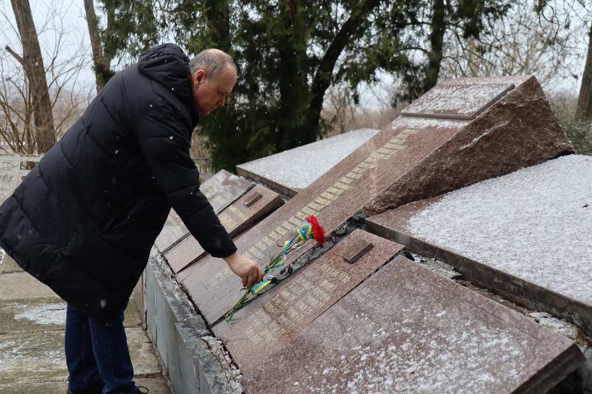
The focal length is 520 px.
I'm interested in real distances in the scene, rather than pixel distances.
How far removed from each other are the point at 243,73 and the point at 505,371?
5.36 metres

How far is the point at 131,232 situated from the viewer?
2.12 meters

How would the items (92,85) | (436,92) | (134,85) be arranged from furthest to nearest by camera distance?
(92,85) > (436,92) > (134,85)

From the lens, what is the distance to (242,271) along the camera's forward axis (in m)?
2.11

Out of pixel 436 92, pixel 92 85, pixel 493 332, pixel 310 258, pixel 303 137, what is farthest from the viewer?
pixel 92 85

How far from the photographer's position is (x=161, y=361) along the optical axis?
122 inches

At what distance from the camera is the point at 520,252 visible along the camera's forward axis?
1.89m

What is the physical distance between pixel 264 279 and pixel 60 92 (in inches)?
289

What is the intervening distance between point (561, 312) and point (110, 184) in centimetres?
167

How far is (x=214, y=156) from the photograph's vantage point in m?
6.58

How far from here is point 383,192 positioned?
2633 millimetres

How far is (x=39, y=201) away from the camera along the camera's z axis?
2.10 meters

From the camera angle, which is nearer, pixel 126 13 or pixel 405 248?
pixel 405 248

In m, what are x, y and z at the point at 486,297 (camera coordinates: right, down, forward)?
(0.61, 0.32, 1.66)

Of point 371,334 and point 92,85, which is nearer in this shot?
point 371,334

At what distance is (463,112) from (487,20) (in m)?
4.29

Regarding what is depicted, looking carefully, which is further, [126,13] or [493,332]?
[126,13]

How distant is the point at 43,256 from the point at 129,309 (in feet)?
7.52

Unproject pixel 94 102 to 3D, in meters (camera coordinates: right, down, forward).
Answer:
(-0.82, -0.39, 2.11)

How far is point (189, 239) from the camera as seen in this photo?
373cm

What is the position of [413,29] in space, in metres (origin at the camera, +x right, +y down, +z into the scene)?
(1.43, -2.05, 6.29)

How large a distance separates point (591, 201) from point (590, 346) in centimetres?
90

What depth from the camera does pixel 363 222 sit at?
2.61 m
